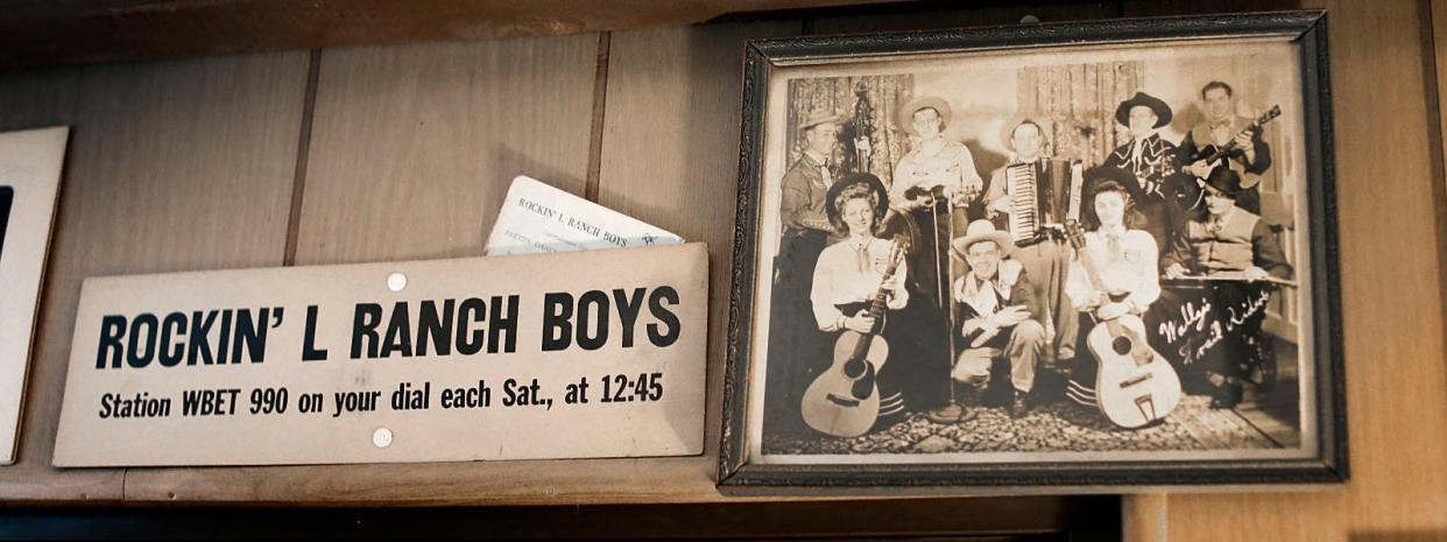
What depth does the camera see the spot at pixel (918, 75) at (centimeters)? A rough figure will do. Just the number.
106
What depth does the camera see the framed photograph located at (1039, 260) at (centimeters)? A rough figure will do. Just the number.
102
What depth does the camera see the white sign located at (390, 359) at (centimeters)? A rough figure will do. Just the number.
108
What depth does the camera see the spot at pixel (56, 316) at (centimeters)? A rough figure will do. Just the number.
115
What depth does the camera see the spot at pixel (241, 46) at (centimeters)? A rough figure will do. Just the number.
118
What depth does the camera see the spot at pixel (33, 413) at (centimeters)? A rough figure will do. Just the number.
113
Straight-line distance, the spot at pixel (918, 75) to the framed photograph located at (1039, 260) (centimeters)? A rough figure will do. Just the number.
11
